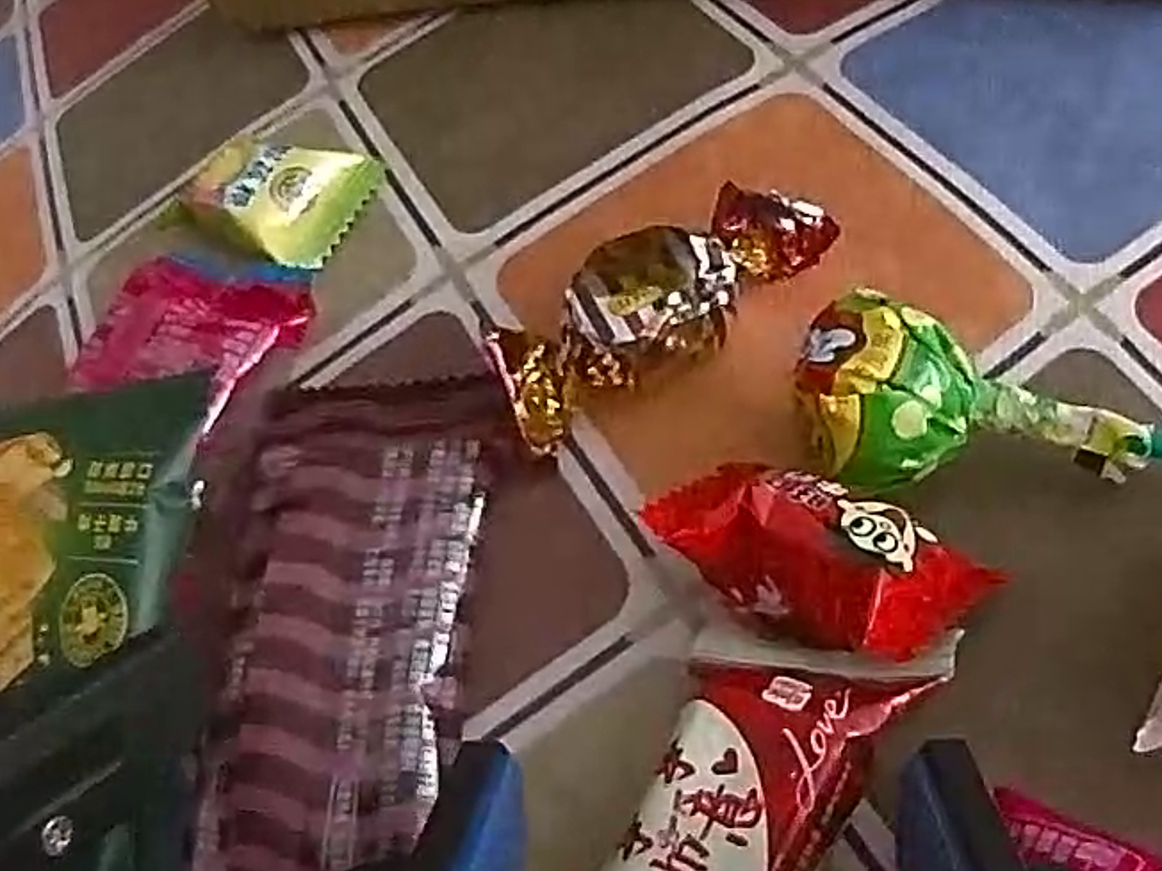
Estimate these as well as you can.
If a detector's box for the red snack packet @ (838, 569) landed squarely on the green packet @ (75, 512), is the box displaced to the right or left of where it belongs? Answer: left
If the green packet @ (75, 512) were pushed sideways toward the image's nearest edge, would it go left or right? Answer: left
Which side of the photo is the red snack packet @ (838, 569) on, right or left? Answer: right
